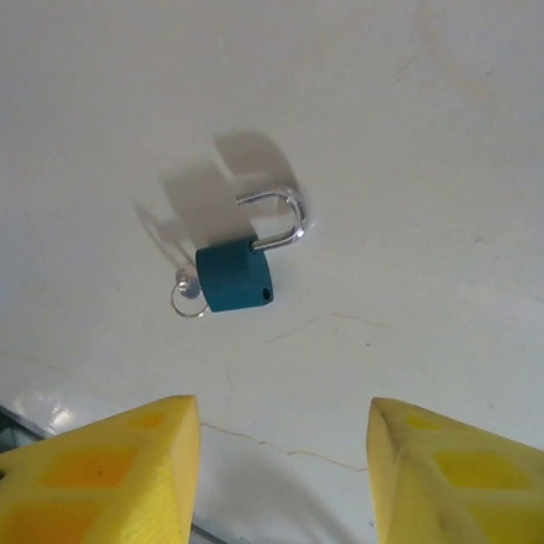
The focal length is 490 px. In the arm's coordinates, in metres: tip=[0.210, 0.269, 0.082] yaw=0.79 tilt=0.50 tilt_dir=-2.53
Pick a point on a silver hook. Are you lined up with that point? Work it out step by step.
Silver hook: pixel (283, 192)
Spot straight below the gripper: (393, 278)
Error right in the picture ≈ -0.039 m
Error up in the picture ≈ 0.024 m
Picture right, in the arm's axes = (cos(yaw), sin(yaw)) = (cos(0.79), sin(0.79)) = (0.704, 0.710)
Picture up, in the arm's axes = (-sin(yaw), cos(yaw)) = (-0.710, 0.704)
Move = error right × picture right + error up × picture up = -0.039 × (0.704, 0.710) + 0.024 × (-0.710, 0.704) = (-0.044, -0.011) m
Goal = tip + move = (0.210, 0.269) + (-0.044, -0.011) = (0.166, 0.258) m
Distance to move = √((-0.044)² + (-0.011)²) = 0.045 m
Lined up (within 0.02 m)? 0.045 ≥ 0.02, so no
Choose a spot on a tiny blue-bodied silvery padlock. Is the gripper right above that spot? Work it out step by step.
Tiny blue-bodied silvery padlock: pixel (231, 275)
Spot straight below the gripper: (393, 278)
Error right in the picture ≈ -0.052 m
Error up in the picture ≈ -0.005 m
Picture right, in the arm's axes = (cos(yaw), sin(yaw)) = (cos(0.79), sin(0.79)) = (0.704, 0.710)
Picture up, in the arm's axes = (-sin(yaw), cos(yaw)) = (-0.710, 0.704)
Move = error right × picture right + error up × picture up = -0.052 × (0.704, 0.710) + (-0.005) × (-0.710, 0.704) = (-0.033, -0.040) m
Goal = tip + move = (0.210, 0.269) + (-0.033, -0.040) = (0.177, 0.229) m
Distance to move = √((-0.033)² + (-0.040)²) = 0.052 m
Lined up (within 0.02 m)? 0.052 ≥ 0.02, so no
